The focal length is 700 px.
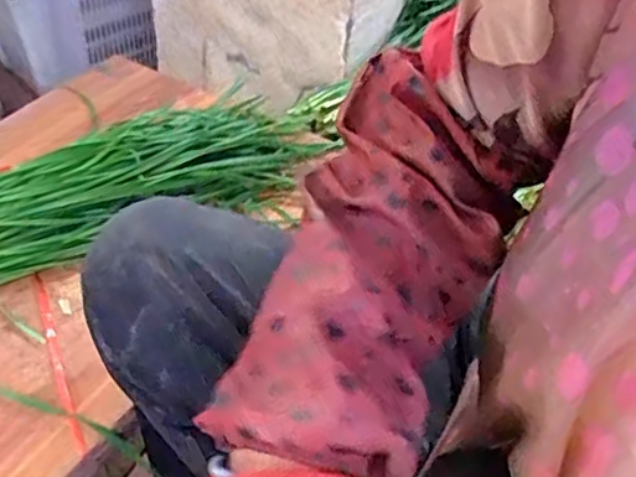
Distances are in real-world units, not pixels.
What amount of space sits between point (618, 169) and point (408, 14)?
0.933 meters

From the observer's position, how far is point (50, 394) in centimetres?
55.0

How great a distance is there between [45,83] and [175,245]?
3.165 feet

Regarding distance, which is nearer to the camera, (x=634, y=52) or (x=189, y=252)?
(x=634, y=52)

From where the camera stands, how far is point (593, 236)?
0.247 m

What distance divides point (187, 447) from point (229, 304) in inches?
5.21

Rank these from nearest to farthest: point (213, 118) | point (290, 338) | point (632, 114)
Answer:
point (632, 114) → point (290, 338) → point (213, 118)

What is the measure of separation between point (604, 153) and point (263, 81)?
896mm

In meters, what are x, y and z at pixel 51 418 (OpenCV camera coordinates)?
(-0.208, 0.140, 0.533)

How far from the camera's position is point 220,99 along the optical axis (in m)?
0.841

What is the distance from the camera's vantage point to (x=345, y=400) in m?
0.258

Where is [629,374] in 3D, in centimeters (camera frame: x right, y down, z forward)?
(10.3, 4.5, 23.4)

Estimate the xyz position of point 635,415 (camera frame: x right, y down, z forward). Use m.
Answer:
(0.103, 0.058, 0.229)

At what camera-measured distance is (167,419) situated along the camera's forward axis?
0.478m

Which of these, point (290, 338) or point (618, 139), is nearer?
point (618, 139)

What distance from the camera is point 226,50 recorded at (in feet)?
3.608

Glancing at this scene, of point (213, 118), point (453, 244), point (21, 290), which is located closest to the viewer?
point (453, 244)

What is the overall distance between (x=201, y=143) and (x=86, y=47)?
2.168ft

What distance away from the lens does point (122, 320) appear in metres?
0.455

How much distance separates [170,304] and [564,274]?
0.855 feet

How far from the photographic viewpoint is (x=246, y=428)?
25.8 cm

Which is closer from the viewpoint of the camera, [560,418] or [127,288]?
[560,418]

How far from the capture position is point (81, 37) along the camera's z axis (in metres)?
1.235
